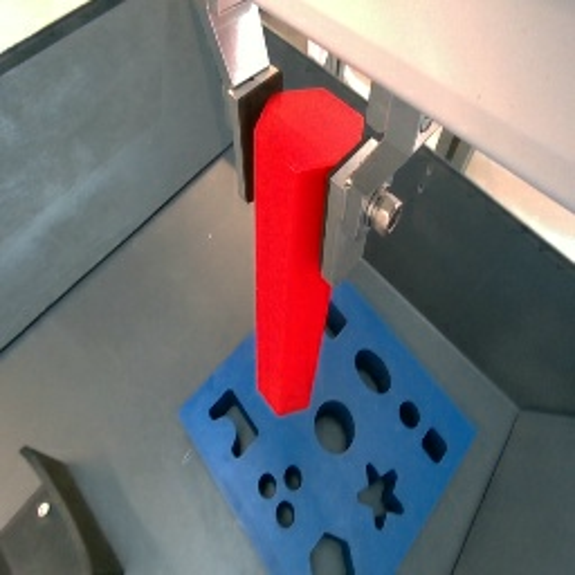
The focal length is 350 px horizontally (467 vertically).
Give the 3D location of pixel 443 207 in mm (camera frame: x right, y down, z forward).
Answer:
(188, -69, 403)

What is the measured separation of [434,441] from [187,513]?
0.278 m

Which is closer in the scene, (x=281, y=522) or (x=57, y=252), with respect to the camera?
(x=281, y=522)

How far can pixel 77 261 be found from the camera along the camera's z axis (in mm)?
481

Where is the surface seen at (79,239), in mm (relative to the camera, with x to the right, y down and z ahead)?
(-279, -50, 482)

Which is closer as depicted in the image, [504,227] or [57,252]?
[504,227]

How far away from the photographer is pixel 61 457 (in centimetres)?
40.3

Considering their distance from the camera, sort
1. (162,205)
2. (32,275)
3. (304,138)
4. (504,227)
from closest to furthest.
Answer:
(304,138)
(504,227)
(32,275)
(162,205)

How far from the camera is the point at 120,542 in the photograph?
371 millimetres

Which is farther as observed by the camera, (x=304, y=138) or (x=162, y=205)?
(x=162, y=205)

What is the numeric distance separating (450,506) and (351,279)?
0.238 m

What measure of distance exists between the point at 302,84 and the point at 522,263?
31.1 cm

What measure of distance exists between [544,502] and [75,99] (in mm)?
658

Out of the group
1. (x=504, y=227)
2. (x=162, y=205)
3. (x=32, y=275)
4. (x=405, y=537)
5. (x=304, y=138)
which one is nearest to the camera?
(x=304, y=138)

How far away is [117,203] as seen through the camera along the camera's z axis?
504 millimetres

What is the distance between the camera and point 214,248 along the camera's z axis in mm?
513

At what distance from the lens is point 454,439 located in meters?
0.368

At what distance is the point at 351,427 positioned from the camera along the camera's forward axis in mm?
385

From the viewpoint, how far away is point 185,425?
0.369 metres

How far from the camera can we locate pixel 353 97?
426mm

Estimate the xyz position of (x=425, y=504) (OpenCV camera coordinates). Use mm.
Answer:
(143, 161, 344)

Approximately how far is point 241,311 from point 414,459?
249mm

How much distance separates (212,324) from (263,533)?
0.209 m
